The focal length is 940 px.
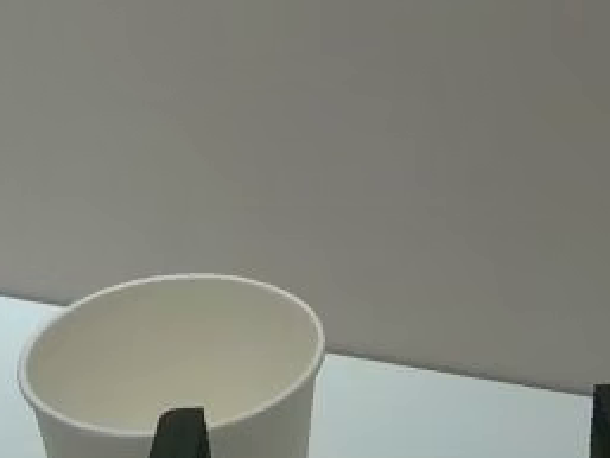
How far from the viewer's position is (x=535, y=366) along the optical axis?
0.447m

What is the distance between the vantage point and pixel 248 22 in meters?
0.424

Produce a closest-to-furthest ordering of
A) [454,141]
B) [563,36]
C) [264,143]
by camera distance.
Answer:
[563,36] → [454,141] → [264,143]

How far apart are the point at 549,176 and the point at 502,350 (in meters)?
0.095

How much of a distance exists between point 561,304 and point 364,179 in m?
0.108

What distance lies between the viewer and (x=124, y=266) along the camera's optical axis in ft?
1.678

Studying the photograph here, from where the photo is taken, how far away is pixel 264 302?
311mm

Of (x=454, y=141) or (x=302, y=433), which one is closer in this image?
(x=302, y=433)

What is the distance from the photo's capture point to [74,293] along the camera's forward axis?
20.94 inches

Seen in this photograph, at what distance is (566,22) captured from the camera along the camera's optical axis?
0.370 m

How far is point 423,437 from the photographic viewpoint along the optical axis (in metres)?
0.421

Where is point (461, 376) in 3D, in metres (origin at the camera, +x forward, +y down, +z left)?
(0.464, 0.072, -0.078)

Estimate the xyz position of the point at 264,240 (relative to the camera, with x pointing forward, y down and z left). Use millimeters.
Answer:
(473, 5, 19)

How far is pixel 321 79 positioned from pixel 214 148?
6.9 centimetres

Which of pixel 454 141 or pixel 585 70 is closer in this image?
pixel 585 70

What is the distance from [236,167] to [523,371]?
0.560 feet

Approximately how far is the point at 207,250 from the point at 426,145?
0.440ft

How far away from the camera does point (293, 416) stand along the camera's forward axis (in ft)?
0.877

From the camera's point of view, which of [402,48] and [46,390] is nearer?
[46,390]

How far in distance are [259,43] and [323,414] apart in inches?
6.82

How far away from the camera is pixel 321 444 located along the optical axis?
42.0 centimetres

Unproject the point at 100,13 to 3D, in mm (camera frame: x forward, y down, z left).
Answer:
(449, -104, 97)

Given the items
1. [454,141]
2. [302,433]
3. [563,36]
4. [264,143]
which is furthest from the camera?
[264,143]
